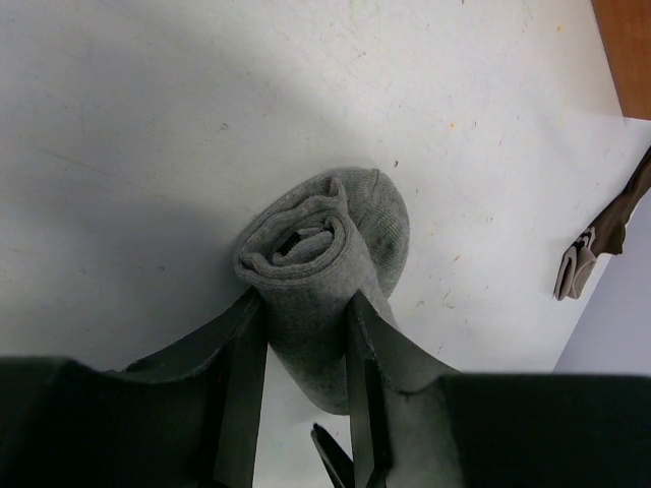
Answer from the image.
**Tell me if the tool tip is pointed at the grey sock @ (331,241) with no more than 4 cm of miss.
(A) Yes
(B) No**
(A)

